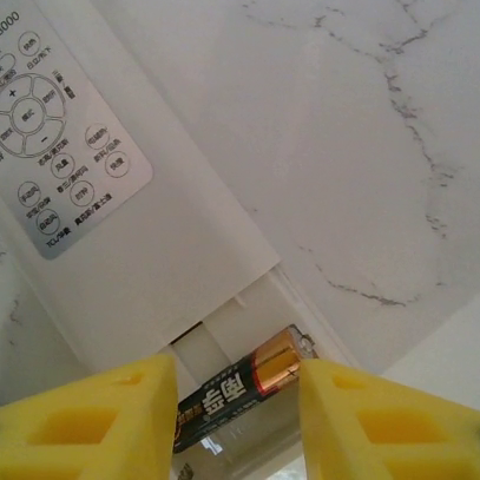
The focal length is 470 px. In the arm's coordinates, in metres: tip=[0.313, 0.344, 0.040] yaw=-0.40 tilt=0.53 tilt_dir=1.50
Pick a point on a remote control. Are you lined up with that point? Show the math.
Remote control: at (83, 179)
Where the gripper would land: (245, 368)
Offset right in the picture ≈ -0.039 m
Offset up in the picture ≈ 0.042 m
Picture right, in the arm's axes = (cos(yaw), sin(yaw)) = (cos(-0.40), sin(-0.40)) = (0.921, -0.389)
Picture up, in the arm's axes = (-sin(yaw), cos(yaw)) = (0.389, 0.921)
Move = offset right · picture right + offset up · picture up = -0.039 · (0.921, -0.389) + 0.042 · (0.389, 0.921) = (-0.020, 0.054) m
Target = tip + move = (0.313, 0.344) + (-0.020, 0.054) = (0.293, 0.398) m
Distance to move = √((-0.020)² + 0.054²) = 0.058 m
Lined up (within 0.02 m)? 0.058 ≥ 0.02, so no
